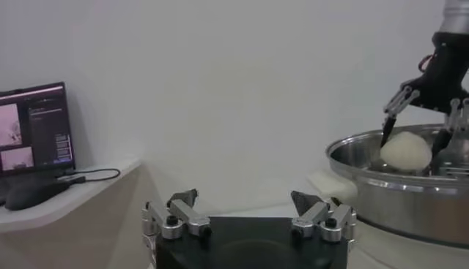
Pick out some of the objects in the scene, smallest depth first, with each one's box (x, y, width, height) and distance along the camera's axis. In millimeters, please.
stainless steel steamer pot: [310, 125, 159, 123]; 255 mm
black computer mouse: [5, 181, 67, 30]; 448 mm
black laptop: [0, 83, 75, 117]; 716 mm

